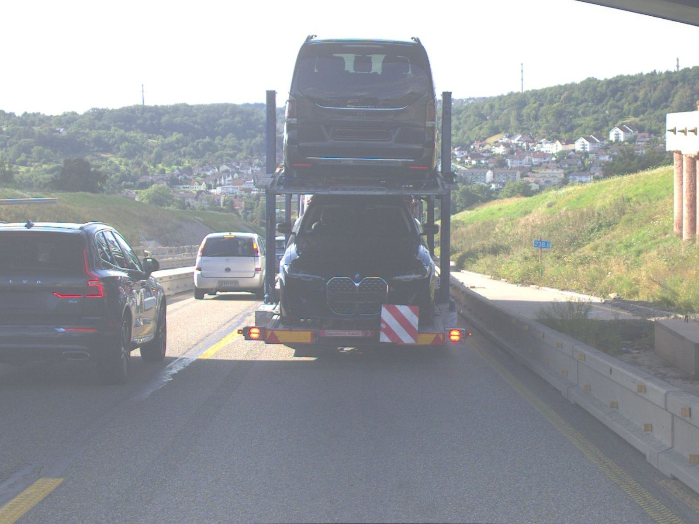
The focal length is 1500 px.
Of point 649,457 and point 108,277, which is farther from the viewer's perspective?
point 108,277

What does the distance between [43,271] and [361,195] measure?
16.8 feet

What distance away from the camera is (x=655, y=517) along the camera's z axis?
8.11m

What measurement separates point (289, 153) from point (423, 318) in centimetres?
472

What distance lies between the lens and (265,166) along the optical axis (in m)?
17.3

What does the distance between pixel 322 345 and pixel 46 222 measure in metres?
3.59

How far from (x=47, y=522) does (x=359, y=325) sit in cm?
1169

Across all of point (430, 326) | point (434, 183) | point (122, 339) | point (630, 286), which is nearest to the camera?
point (122, 339)

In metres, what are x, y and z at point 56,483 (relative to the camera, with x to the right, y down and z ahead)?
(-1.78, 1.34, 9.12)

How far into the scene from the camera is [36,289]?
44.4 feet

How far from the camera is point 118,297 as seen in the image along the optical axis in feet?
45.3

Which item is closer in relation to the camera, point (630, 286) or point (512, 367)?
point (512, 367)

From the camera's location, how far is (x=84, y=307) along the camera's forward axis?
13.6m

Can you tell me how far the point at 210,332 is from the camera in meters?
22.9

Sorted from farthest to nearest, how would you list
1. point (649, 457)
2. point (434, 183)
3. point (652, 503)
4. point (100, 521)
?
1. point (434, 183)
2. point (649, 457)
3. point (652, 503)
4. point (100, 521)

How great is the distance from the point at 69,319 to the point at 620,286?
27.4 meters

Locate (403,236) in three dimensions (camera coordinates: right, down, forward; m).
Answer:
(0.62, -0.29, 17.34)

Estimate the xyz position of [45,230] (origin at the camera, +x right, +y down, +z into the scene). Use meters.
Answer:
(-2.80, -0.29, 13.83)

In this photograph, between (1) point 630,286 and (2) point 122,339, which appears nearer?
(2) point 122,339

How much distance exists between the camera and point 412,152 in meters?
17.2

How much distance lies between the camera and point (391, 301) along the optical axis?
656 inches

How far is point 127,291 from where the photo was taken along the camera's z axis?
45.1 ft

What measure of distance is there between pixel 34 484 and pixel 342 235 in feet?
29.3
